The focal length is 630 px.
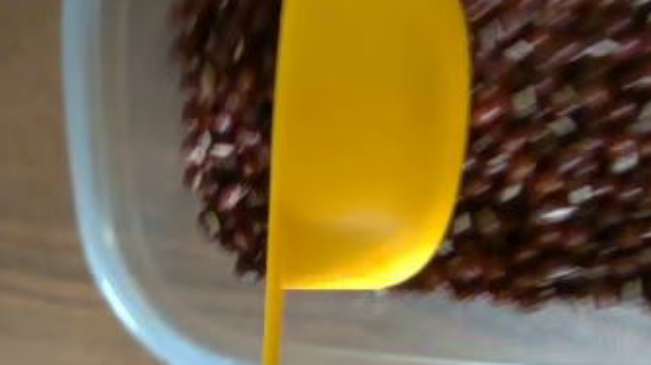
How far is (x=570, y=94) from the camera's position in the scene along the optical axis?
143 mm

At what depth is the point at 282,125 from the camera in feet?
0.317

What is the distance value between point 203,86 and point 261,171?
0.024 metres

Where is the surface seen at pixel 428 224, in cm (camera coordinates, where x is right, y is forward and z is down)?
(1.7, 10.5, 0.7)

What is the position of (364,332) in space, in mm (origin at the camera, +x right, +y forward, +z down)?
(12, 205, 49)

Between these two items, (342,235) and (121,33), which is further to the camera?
(121,33)

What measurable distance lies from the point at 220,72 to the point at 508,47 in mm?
65

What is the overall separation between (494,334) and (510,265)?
5.5 cm

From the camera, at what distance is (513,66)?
14.4 cm

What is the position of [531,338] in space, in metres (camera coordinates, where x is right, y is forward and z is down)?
(0.063, 0.198, 0.048)

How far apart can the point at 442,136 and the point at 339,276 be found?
0.093ft

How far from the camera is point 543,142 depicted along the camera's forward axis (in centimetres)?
14.7

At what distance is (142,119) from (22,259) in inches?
4.35

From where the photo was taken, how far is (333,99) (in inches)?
3.90

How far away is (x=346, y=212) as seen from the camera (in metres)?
0.100

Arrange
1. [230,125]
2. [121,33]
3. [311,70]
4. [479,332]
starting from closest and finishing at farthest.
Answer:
[311,70], [121,33], [230,125], [479,332]

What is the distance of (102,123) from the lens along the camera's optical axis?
0.418 ft

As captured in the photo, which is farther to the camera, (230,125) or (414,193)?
(230,125)

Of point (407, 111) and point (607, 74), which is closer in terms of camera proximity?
point (407, 111)

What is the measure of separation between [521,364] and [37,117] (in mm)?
176

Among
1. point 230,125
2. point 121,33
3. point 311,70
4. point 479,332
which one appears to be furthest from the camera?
point 479,332

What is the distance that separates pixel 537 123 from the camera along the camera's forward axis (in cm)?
14.6

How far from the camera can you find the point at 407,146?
0.337 feet
